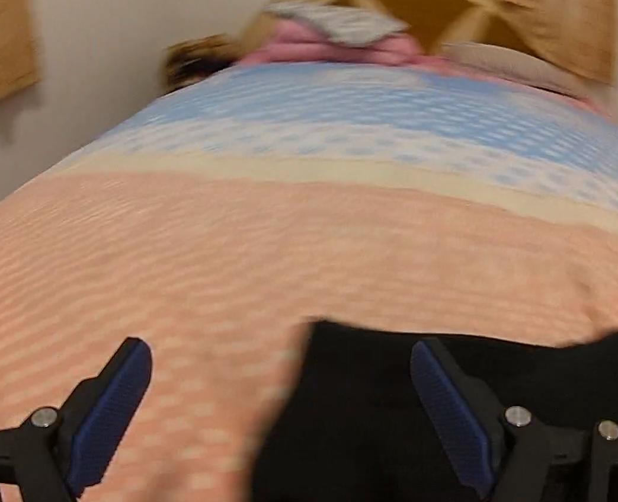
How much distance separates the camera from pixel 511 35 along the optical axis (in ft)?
4.213

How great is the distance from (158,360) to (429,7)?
5.706ft

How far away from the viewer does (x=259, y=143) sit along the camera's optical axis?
20.08 inches

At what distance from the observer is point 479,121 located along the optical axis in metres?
0.654

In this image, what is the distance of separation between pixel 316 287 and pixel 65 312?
0.649ft

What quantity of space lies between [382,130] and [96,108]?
132.8cm

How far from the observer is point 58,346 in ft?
0.673

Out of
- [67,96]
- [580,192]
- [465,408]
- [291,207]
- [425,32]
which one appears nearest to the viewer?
[465,408]

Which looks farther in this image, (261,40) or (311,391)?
(261,40)

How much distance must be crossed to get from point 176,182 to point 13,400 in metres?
0.311

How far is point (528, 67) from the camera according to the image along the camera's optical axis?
1177 millimetres

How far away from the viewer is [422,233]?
332 millimetres

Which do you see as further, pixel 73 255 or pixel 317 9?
pixel 317 9

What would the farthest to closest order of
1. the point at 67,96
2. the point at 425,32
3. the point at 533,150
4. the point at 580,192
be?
1. the point at 425,32
2. the point at 67,96
3. the point at 533,150
4. the point at 580,192

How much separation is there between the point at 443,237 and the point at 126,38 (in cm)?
172.3

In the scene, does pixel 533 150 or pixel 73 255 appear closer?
pixel 73 255

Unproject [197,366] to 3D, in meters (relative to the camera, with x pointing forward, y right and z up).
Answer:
(0.206, -0.067, -0.071)

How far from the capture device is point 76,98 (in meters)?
1.156

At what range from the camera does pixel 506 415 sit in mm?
69

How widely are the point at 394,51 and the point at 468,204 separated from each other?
105.8 cm

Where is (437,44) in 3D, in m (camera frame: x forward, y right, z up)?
(1.407, 0.616, 0.944)

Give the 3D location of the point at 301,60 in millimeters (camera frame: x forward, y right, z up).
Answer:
(1164, -15, 674)

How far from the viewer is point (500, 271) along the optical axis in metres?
0.289
